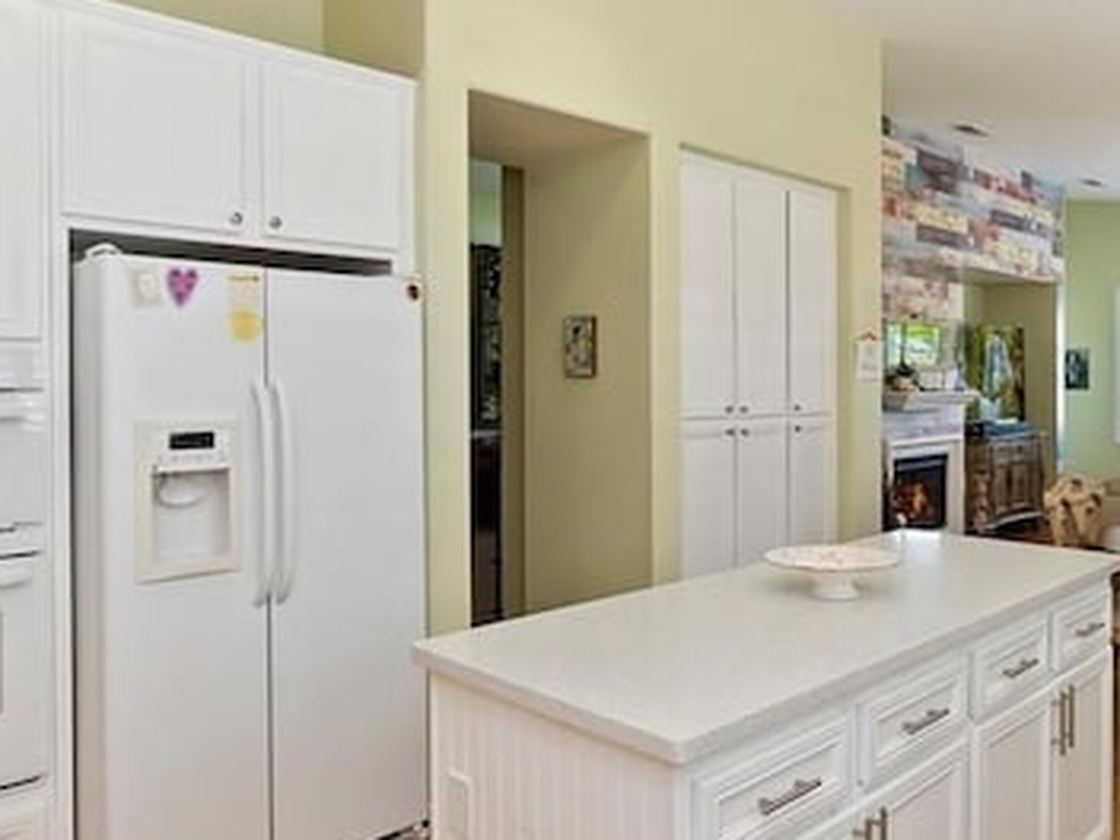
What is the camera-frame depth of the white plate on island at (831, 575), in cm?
244.1
